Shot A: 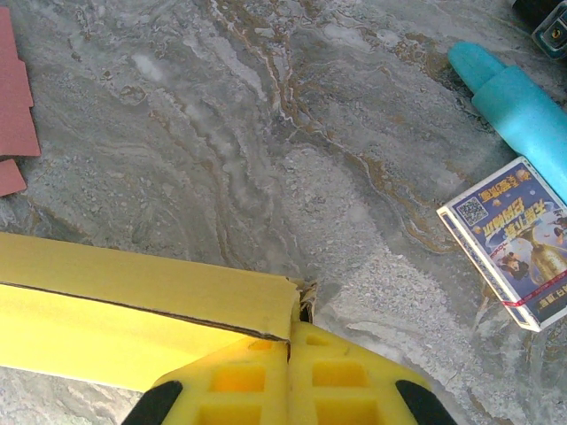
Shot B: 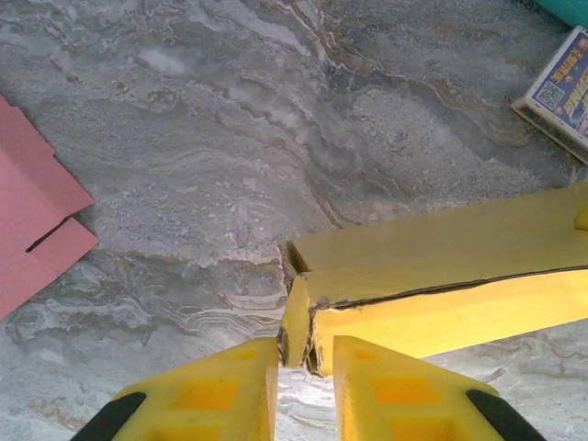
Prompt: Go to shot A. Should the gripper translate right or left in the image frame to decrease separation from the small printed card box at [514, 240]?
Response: right

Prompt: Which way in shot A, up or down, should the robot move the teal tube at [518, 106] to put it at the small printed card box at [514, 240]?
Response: down

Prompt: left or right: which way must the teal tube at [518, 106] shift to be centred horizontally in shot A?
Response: left

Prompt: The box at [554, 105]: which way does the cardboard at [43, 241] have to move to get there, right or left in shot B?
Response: right

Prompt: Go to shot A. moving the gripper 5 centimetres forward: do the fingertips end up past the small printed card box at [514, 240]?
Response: no

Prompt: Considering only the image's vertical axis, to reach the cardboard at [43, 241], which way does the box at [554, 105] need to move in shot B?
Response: down

